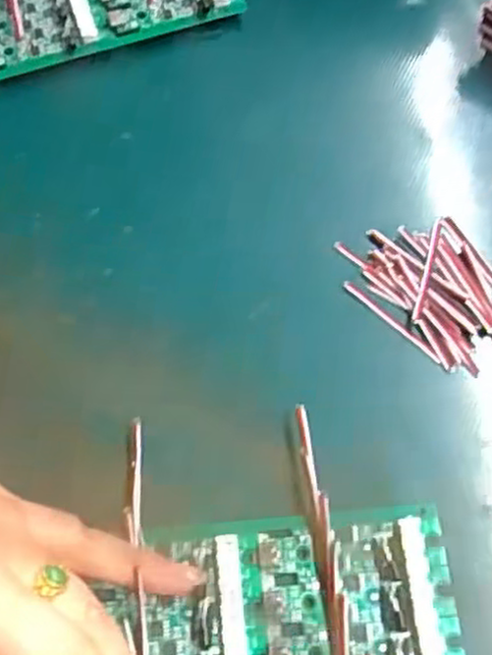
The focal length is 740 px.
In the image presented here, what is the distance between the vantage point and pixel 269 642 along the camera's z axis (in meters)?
0.25

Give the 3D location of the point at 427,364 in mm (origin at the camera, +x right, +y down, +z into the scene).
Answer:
(69, 14, 286)

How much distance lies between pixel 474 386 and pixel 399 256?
0.06 metres

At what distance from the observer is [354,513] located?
265 mm

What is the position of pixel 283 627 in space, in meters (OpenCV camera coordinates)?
(0.012, 0.101, 0.249)

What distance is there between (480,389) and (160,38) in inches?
8.35

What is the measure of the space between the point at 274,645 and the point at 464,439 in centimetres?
10.0

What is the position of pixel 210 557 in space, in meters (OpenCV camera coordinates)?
(-0.012, 0.080, 0.256)

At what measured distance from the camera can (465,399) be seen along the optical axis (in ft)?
0.92

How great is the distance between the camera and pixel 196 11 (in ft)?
1.12

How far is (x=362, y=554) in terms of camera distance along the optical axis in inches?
10.12

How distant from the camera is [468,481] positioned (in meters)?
0.27

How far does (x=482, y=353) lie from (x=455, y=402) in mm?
23

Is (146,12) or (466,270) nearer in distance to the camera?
(466,270)

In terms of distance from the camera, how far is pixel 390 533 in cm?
25.9

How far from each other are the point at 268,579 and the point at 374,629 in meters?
0.04

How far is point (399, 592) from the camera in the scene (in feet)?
0.82

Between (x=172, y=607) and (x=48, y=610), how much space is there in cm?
5.6

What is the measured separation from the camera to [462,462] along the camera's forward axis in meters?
0.27
